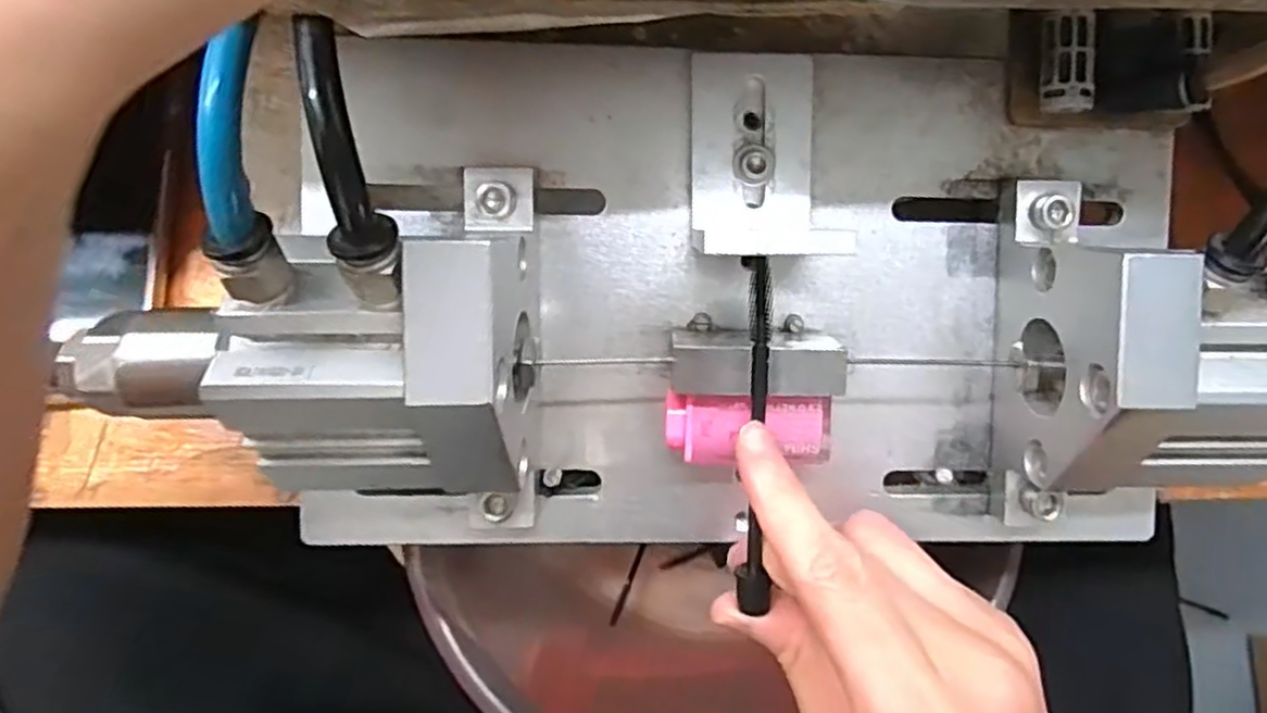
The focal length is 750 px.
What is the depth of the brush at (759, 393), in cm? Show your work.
Edges: (754, 257), (754, 616)
Actual size across the view ~ 10.0 cm
Apparent size = 616 - 257 = 359 px
Distance = focal length * actual size / apparent size = 750 * 10.0 / 359 = 20.9 cm
